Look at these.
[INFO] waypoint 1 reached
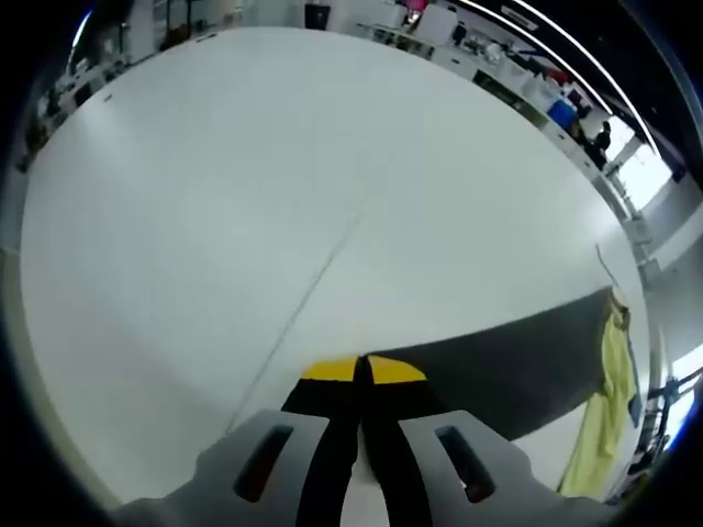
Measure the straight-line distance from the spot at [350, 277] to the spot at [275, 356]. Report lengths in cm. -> 6.6 cm
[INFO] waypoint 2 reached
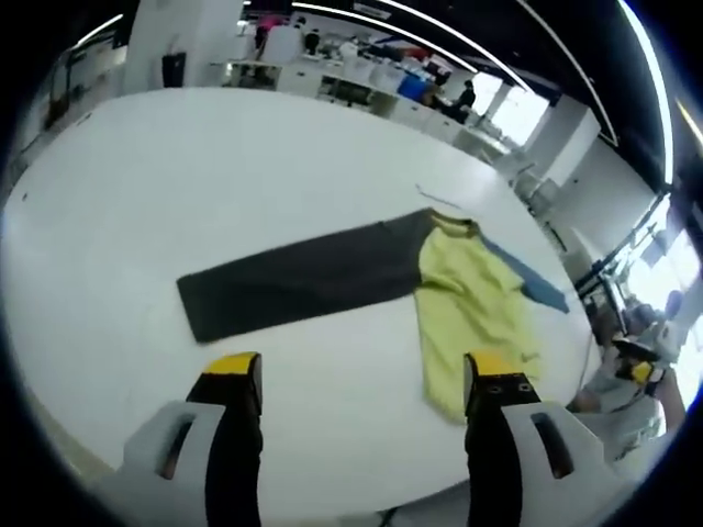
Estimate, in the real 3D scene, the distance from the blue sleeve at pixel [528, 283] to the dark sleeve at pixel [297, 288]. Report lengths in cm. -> 53.2 cm
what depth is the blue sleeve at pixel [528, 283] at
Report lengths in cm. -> 47.0 cm
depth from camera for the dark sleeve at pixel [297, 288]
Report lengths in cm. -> 27.0 cm
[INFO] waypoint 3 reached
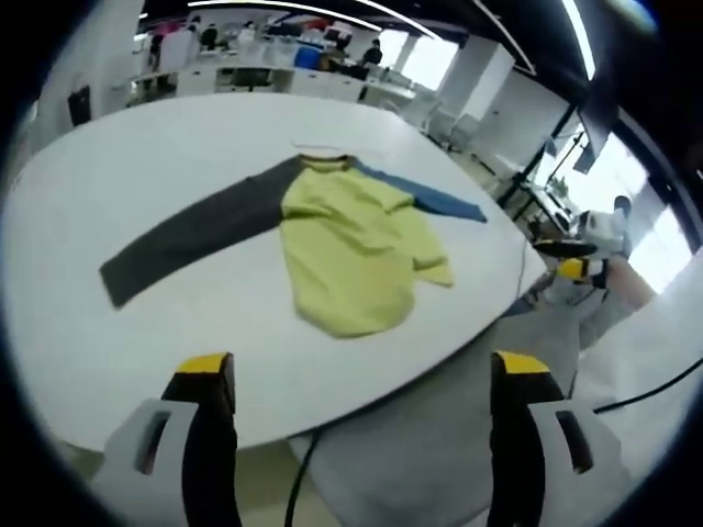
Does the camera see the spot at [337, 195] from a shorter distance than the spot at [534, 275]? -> Yes
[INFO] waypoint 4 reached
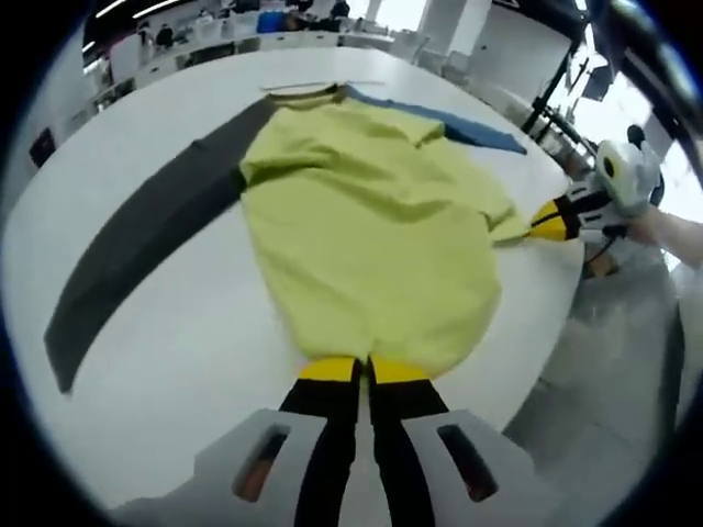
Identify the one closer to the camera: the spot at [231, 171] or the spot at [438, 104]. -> The spot at [231, 171]
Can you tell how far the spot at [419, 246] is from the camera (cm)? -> 18.6 cm
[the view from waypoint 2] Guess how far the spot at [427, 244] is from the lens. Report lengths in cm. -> 41.4 cm
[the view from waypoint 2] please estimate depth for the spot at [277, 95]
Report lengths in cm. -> 75.5 cm
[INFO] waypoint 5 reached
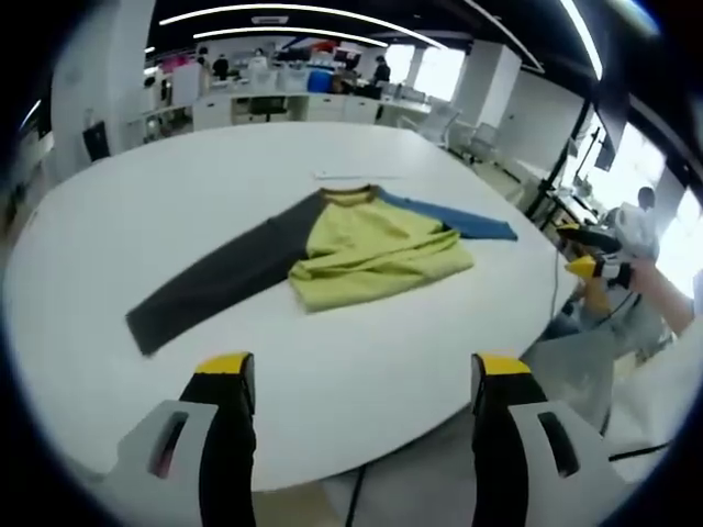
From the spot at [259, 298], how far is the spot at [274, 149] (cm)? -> 57.0 cm
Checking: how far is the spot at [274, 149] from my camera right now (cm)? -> 67.1 cm
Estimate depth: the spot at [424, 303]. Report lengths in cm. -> 35.7 cm
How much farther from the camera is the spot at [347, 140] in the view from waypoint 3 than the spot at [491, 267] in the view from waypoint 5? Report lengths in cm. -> 19.8 cm
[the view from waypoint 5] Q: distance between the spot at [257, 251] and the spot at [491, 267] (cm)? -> 47.5 cm
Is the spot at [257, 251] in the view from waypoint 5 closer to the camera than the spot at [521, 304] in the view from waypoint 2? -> Yes
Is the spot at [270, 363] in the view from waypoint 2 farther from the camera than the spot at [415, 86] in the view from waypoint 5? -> No
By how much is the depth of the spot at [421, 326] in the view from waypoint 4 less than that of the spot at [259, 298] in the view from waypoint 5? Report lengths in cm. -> 15.7 cm
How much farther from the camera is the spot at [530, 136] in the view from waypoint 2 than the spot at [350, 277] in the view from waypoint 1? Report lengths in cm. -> 357.5 cm
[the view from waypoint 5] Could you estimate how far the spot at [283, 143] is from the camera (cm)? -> 71.6 cm
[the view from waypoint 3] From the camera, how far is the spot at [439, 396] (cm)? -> 27.4 cm
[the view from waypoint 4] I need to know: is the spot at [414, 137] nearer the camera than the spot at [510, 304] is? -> No
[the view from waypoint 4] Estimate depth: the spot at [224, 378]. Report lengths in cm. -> 11.2 cm
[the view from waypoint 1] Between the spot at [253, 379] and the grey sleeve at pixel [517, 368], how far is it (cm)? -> 18.2 cm
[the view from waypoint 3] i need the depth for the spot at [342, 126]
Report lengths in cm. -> 75.3 cm
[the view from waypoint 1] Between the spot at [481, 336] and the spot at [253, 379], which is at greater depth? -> The spot at [481, 336]
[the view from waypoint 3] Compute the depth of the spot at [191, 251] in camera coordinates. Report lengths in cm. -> 26.3 cm
